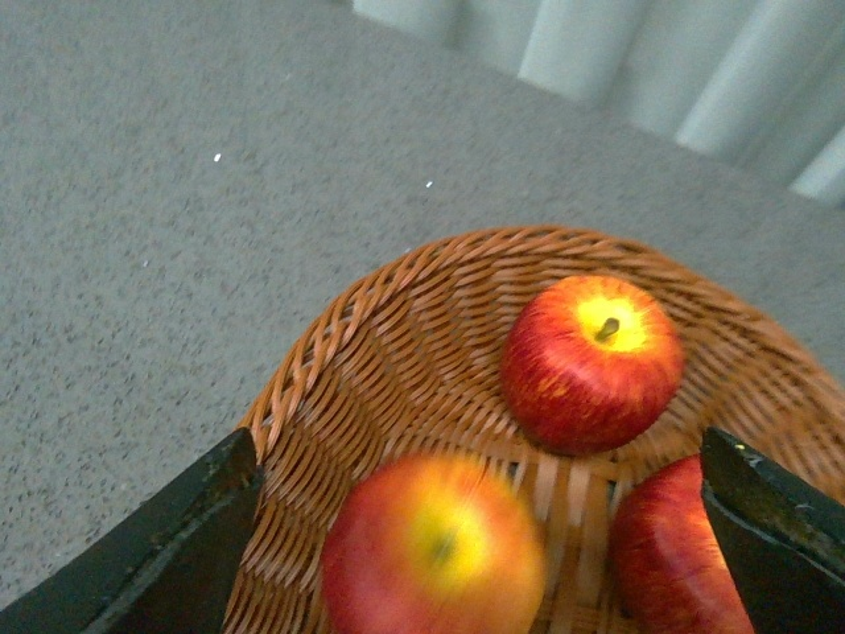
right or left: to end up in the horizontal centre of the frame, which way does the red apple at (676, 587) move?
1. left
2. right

1. left

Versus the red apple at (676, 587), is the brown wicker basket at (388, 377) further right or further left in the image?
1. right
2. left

2. left

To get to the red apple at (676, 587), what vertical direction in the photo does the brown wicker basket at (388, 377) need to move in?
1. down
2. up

1. down

